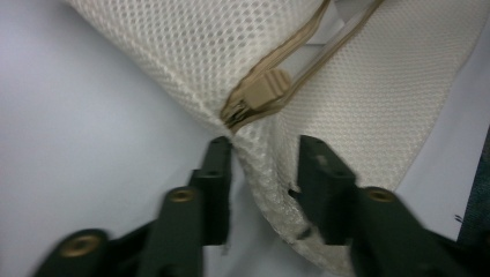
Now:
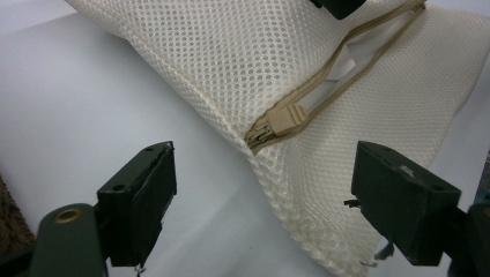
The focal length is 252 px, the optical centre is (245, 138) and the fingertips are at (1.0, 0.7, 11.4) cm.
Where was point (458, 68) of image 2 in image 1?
[459, 21]
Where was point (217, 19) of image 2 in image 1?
out of view
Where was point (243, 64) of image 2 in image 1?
[211, 25]
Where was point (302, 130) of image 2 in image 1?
[286, 104]
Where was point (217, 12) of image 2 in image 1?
out of view
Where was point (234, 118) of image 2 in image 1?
[204, 93]
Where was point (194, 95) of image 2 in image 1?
[158, 69]
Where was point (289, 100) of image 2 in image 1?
[269, 63]
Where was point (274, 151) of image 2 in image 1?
[255, 131]
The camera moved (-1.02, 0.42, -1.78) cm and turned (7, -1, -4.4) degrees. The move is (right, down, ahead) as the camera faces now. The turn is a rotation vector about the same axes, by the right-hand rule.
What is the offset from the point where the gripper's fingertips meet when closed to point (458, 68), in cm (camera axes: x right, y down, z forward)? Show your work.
Match in image 1: (459, 21)
Lens distortion: small
Corrected for the turn = (459, 21) rotated by (-7, 1, 4.4) degrees = (464, 71)
Shift in x = 464 - 458 = 6 px, too small to triangulate
Depth ≈ 20.3 cm
Right of the camera ≈ 17.4 cm
Down from the camera ≈ -5.7 cm
Offset = (right, down, depth) - fingertips = (17.4, -5.7, 20.3) - (1.0, 0.7, 11.4) = (16.4, -6.4, 8.9) cm
Between the fingers? no
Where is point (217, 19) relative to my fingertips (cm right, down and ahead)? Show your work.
Match in image 1: out of view, so can't triangulate
Depth ≈ 15.0 cm
Right of the camera = (x - centre x) * depth / focal length = (217 - 245) * 15.0 / 252 = -1.7 cm
Down from the camera = (y - centre y) * depth / focal length = (19 - 138) * 15.0 / 252 = -7.1 cm
Offset = (right, down, depth) - fingertips = (-1.7, -7.1, 15.0) - (1.0, 0.7, 11.4) = (-2.7, -7.8, 3.6) cm
Between the fingers? no
